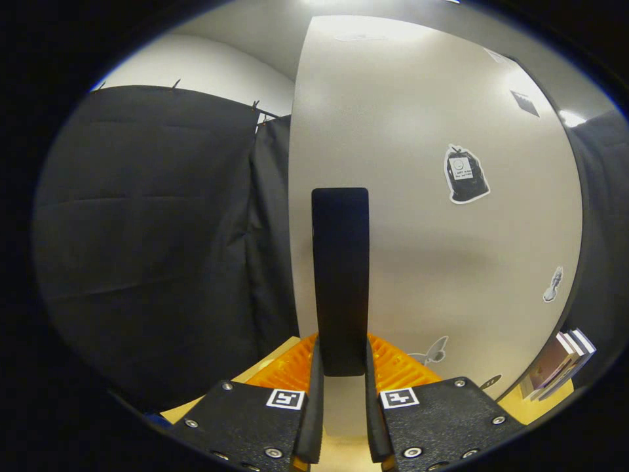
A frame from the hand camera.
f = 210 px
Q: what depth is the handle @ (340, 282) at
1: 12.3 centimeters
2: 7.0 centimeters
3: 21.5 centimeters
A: 1
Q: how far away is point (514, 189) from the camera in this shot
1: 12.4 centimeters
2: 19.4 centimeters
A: 1
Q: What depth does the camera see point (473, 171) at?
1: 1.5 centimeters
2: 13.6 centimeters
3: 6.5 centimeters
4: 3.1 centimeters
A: 2
